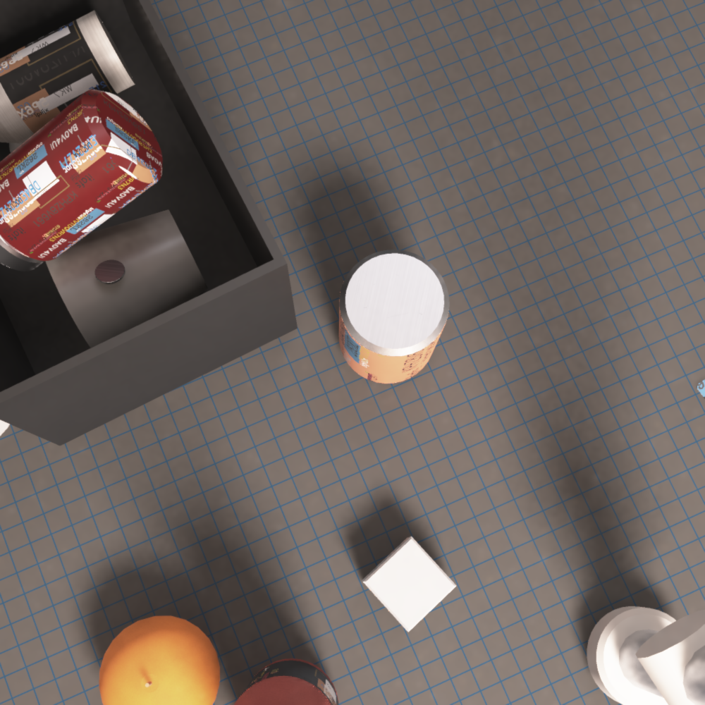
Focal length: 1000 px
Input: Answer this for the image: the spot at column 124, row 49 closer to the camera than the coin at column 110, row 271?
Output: No
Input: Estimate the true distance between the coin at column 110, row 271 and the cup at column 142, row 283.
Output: 2.4 centimetres
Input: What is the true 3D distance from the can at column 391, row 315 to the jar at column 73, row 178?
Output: 22.0 centimetres
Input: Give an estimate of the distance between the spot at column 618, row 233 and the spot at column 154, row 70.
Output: 39.8 centimetres
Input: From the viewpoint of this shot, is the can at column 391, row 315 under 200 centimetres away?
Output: Yes
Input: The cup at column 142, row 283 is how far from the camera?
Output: 69.7 centimetres
